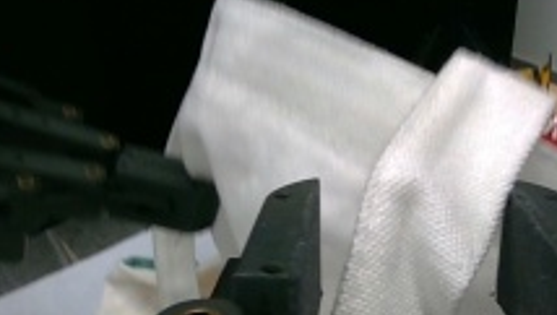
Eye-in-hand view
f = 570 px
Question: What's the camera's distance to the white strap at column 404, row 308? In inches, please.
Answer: The camera is 3.7 in from the white strap at column 404, row 308.

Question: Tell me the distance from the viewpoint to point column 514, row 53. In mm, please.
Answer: Its depth is about 1697 mm.

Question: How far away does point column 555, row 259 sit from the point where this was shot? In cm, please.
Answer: About 7.3 cm.

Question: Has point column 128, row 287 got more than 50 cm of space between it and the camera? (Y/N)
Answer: N

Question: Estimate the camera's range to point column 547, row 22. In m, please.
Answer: 1.556 m or so.

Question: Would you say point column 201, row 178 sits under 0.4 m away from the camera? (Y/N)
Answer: Y

